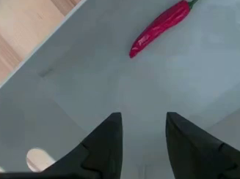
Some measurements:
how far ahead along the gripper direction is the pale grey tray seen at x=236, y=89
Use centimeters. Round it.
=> 7 cm
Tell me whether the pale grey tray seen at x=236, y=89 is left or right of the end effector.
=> right
